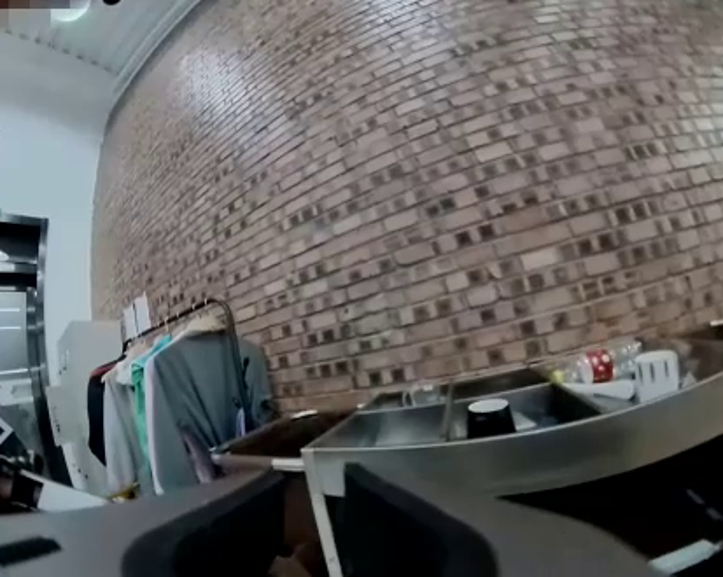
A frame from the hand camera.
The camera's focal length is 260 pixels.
real distance the spot at pixel (408, 200) to the spot at pixel (149, 193):
193.3 cm
the spot at pixel (461, 170) distance from lens:
83.7 cm
measured depth of the spot at pixel (86, 471):
111.9 cm
estimated depth of the spot at pixel (545, 326):
70.1 cm
the spot at pixel (216, 425) distance from viewpoint:
71.6 cm
the spot at pixel (149, 193) z distance from camera:
161.4 cm
Euclidean distance the spot at pixel (86, 471) to the spot at pixel (147, 193):
237.4 cm
